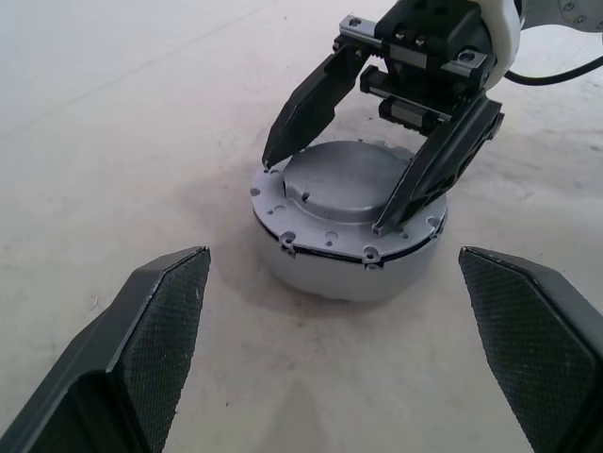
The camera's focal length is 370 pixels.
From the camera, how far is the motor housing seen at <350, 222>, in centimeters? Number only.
15.6

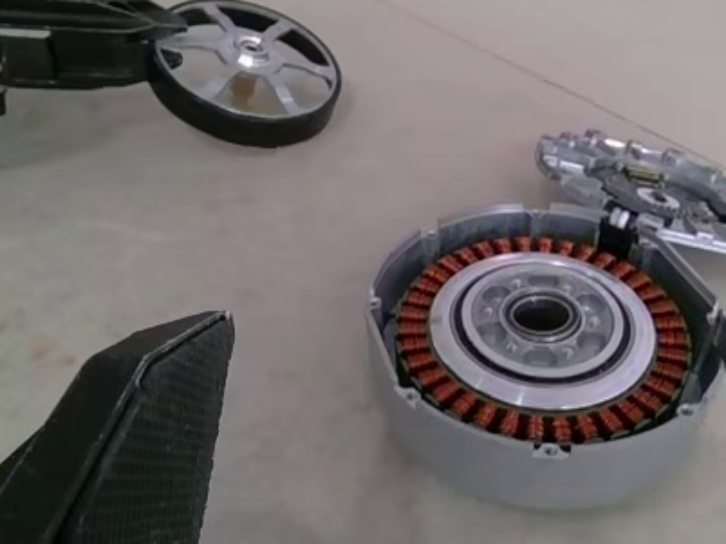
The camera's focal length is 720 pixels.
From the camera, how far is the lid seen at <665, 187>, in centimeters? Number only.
25.3

